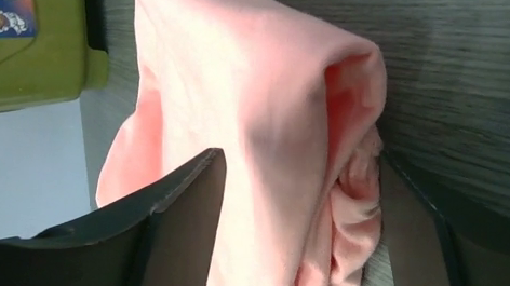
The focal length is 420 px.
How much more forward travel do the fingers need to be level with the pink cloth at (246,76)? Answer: 1.0 in
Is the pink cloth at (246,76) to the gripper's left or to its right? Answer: Left
